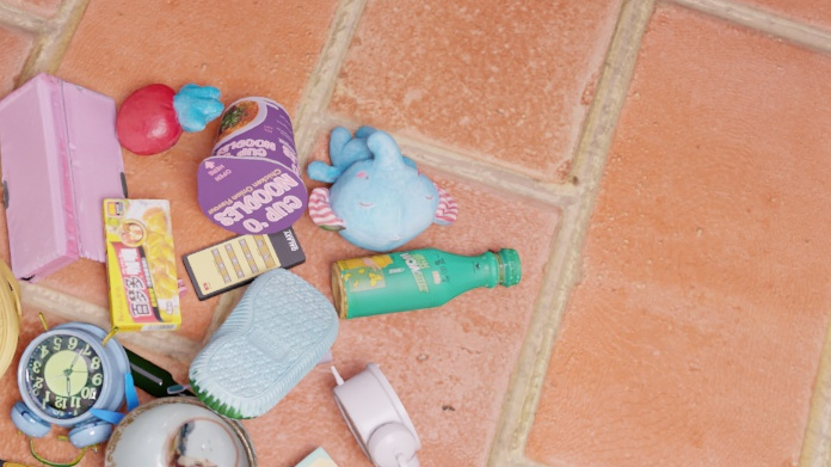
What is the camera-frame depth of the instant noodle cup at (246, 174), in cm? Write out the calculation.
Opposite edges: (252, 96), (252, 235)
Real size parallel to the image plane: about 15.8 cm
Apparent size = 235 - 96 = 139 px
Focal length: about 1100 px
Distance = focal length * real size / apparent size = 1100 * 15.8 / 139 = 125.0 cm
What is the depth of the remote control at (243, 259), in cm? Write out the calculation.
Opposite edges: (189, 279), (297, 239)
Real size parallel to the image plane: about 13.3 cm
Apparent size = sqrt((297 - 189)^2 + (279 - 239)^2) = 115 px
Distance = focal length * real size / apparent size = 1100 * 13.3 / 115 = 127.2 cm
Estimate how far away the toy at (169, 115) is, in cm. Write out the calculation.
Opposite edges: (118, 138), (218, 88)
Real size parallel to the image plane: about 13.1 cm
Apparent size = sqrt((218 - 118)^2 + (138 - 88)^2) = 112 px
Distance = focal length * real size / apparent size = 1100 * 13.1 / 112 = 128.7 cm
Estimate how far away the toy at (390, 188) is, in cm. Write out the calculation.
Opposite edges: (308, 203), (456, 203)
Real size parallel to the image plane: about 16.9 cm
Apparent size = 456 - 308 = 148 px
Distance = focal length * real size / apparent size = 1100 * 16.9 / 148 = 125.6 cm
